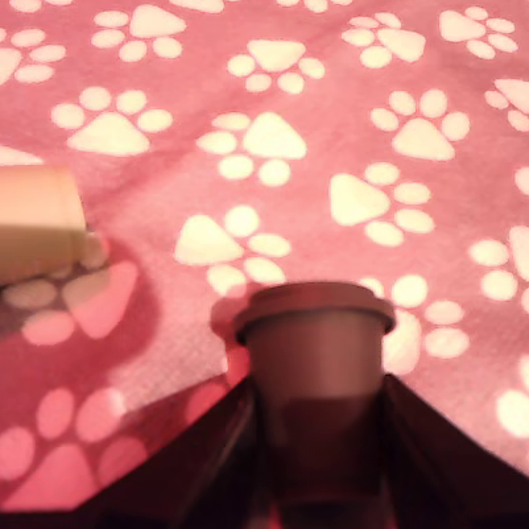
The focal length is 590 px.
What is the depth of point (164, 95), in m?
0.191
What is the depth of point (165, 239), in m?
0.157
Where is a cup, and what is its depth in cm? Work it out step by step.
Pixel: (310, 335)
Endpoints: (314, 282), (314, 503)
Span in the image = 503 - 282 = 221 px
Actual span ≈ 4.0 cm
Depth = focal length · actual span / span in the image = 590 · 4.0 / 221 = 10.7 cm
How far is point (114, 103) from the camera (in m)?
0.186
